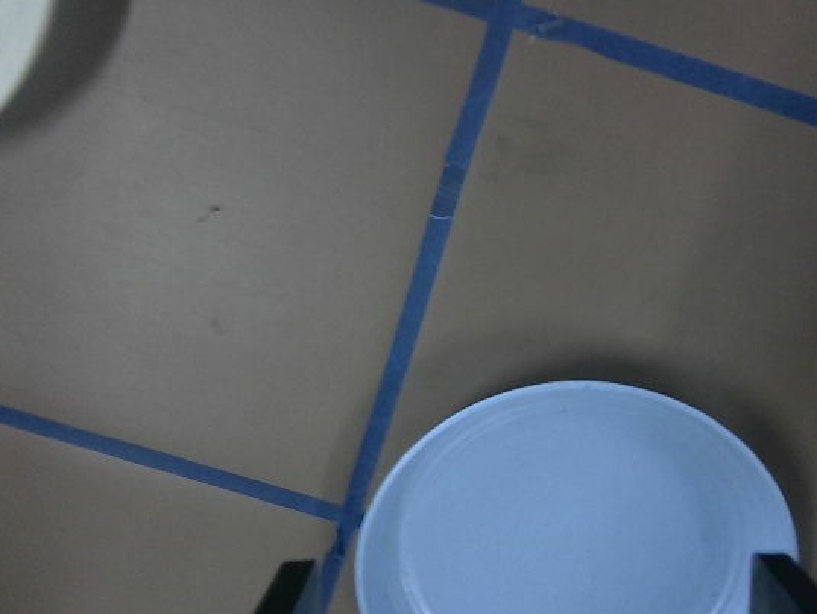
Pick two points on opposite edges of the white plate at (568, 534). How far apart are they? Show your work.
Actual size ≈ 19.7 cm
Opposite edges: (362, 531), (793, 531)
Size in pixels = 793 - 362 = 431 px
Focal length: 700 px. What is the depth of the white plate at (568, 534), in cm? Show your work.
Depth = focal length * actual size / size in pixels = 700 * 19.7 / 431 = 32.0 cm
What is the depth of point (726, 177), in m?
0.285
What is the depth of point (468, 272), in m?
0.301
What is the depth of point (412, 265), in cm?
30.1
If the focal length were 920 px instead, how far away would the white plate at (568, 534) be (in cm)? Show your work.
Depth = focal length * actual size / size in pixels = 920 * 19.7 / 431 = 42.1 cm
